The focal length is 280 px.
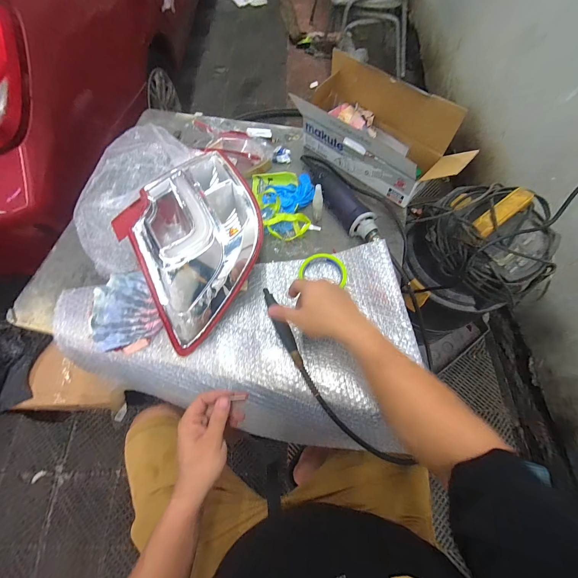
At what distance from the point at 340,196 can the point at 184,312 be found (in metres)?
0.412

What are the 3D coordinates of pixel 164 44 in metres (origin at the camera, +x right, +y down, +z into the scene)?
(-0.596, -1.166, 1.317)

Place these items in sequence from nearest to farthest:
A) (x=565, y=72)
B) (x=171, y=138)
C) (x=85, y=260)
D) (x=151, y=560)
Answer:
1. (x=151, y=560)
2. (x=85, y=260)
3. (x=171, y=138)
4. (x=565, y=72)

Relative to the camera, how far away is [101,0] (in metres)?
1.275

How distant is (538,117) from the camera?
3.477ft

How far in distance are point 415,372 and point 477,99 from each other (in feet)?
5.321

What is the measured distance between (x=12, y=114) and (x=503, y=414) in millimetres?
1737

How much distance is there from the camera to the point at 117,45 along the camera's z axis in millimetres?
1428

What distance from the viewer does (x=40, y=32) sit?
1096 millimetres

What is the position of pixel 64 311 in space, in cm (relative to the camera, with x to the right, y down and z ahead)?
(-45.2, 4.6, 55.6)

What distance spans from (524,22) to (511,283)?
1206mm

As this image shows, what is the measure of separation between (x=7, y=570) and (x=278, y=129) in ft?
5.323

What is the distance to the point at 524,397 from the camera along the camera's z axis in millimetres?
1174

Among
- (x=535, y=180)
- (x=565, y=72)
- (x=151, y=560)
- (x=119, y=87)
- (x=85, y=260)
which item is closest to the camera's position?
(x=151, y=560)

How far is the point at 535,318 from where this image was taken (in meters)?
1.111

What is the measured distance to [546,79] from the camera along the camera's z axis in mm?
1011

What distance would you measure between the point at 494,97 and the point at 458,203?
3.419 ft

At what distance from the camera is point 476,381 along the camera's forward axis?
3.530ft

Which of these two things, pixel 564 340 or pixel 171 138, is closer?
pixel 171 138

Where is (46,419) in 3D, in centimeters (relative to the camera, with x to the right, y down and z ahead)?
(-89.1, 48.1, 101.3)

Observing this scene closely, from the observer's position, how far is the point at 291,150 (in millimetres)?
740

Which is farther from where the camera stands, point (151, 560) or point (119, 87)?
point (119, 87)

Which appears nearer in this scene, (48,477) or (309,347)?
(309,347)
